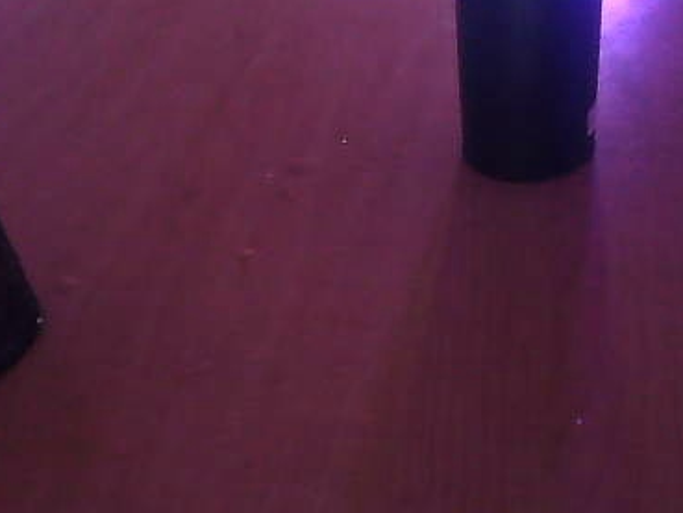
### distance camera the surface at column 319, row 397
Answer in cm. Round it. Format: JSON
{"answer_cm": 34}

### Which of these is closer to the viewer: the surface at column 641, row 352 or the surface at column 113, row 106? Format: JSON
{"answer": "surface at column 641, row 352"}

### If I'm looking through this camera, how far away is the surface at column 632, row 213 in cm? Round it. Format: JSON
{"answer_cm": 39}

